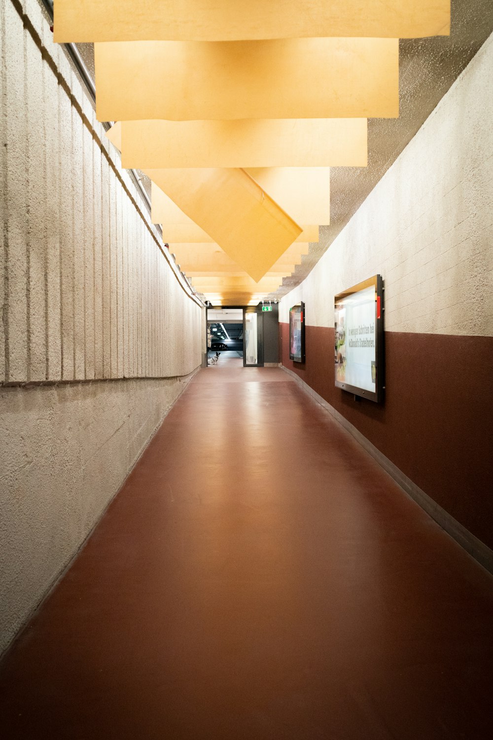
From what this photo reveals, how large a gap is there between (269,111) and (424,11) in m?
0.75

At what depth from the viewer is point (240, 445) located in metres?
5.11

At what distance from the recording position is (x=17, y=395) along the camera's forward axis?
1.79m

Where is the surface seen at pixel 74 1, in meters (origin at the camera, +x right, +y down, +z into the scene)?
(-0.64, -1.38, 1.69)

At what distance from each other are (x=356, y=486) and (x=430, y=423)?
3.10ft

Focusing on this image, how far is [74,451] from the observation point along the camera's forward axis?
2.47 m

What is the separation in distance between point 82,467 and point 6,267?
1339 millimetres

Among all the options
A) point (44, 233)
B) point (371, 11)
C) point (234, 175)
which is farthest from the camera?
point (234, 175)

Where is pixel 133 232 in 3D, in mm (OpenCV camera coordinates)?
(-1042, -1264, 4137)

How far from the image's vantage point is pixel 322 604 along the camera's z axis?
6.92ft

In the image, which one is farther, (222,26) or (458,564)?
(458,564)

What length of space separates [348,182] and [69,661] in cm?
434

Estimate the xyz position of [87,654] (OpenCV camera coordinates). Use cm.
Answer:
(-62, 111, 175)

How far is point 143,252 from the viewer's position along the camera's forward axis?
470 cm

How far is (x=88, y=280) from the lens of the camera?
270 cm

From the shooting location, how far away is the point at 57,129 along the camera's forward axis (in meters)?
2.21

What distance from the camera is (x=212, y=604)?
6.91 feet

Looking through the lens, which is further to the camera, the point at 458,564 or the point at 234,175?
the point at 234,175

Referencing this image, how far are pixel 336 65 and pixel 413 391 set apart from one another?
2.32 metres

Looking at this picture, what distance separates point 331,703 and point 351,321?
4.37 m

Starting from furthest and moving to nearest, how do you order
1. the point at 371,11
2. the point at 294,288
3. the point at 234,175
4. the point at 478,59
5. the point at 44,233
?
the point at 294,288 → the point at 234,175 → the point at 478,59 → the point at 44,233 → the point at 371,11

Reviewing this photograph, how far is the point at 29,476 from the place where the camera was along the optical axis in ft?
6.25

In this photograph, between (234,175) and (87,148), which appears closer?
(87,148)
